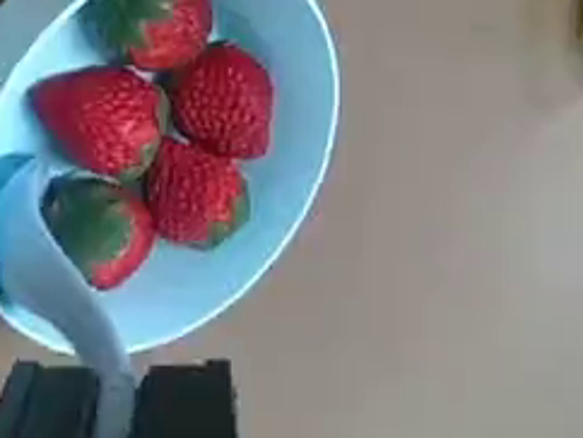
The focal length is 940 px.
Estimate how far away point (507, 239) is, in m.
0.52
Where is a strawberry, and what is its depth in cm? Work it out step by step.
Position in the image: (198, 191)
Edge pixels: (148, 179), (247, 218)
Size in the image = √((247 - 148)² + (218 - 179)²) = 106 px
Physical size ≈ 3.2 cm
Distance = focal length × physical size / size in the image = 940 × 3.2 / 106 = 28.4 cm
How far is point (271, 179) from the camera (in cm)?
30.1
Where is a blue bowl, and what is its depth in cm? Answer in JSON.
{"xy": [37, 39], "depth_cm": 21.6}
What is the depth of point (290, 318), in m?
0.39
